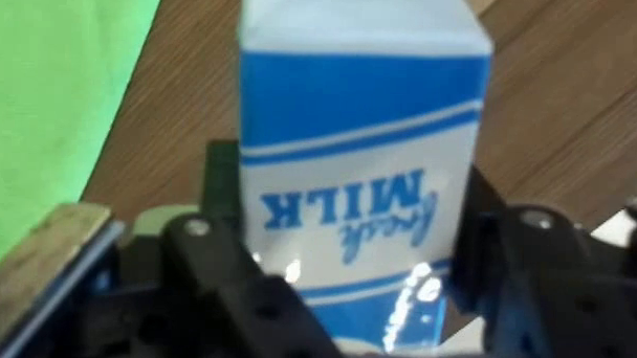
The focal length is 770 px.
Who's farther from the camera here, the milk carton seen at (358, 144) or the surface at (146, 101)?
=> The surface at (146, 101).
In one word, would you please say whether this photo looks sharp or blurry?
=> Blurry
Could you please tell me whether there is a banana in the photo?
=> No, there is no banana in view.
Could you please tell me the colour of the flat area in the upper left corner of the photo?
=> Bright green
